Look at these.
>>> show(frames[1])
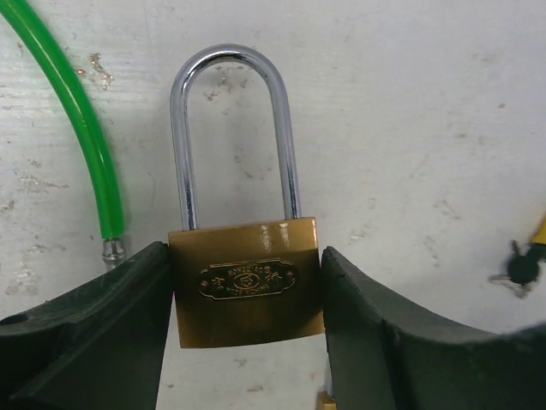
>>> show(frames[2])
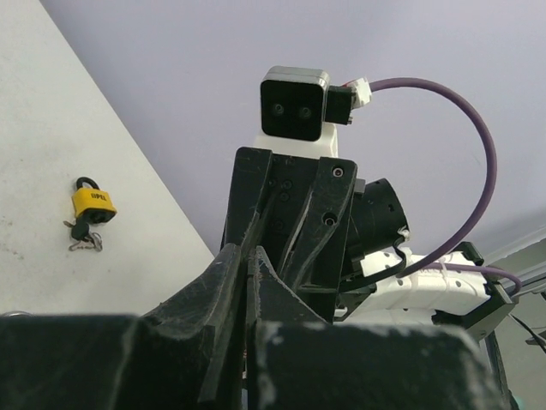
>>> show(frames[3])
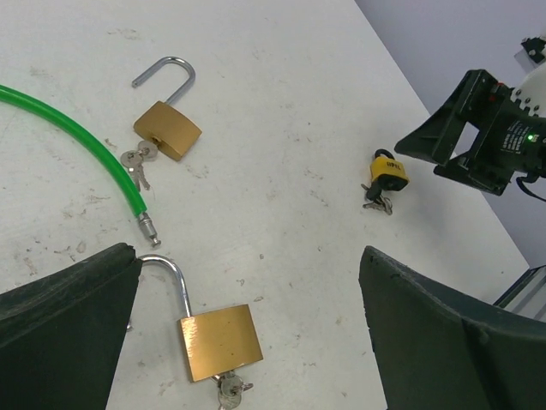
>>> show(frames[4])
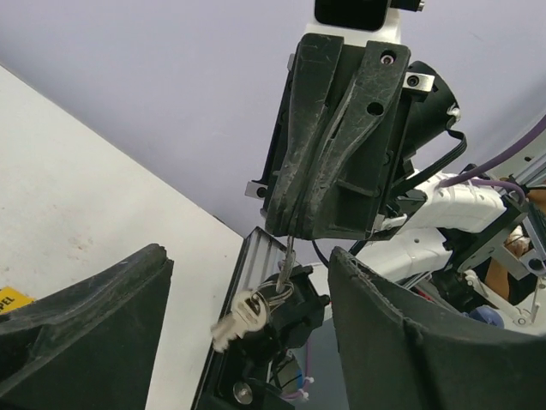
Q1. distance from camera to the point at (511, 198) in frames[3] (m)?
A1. 0.682m

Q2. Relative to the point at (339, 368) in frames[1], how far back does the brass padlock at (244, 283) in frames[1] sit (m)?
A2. 0.033m

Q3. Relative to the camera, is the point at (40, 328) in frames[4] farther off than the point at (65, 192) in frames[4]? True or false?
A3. false

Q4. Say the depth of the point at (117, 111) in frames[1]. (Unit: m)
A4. 0.177m

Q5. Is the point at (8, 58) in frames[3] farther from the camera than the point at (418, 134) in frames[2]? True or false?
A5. false

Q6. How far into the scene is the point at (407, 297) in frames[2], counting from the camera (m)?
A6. 0.400m

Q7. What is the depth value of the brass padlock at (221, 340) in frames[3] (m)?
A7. 0.307m

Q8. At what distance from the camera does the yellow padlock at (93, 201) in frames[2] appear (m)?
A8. 0.457m

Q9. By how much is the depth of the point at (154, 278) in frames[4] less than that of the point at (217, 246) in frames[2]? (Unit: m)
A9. 0.667m

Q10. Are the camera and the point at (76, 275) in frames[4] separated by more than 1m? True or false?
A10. false

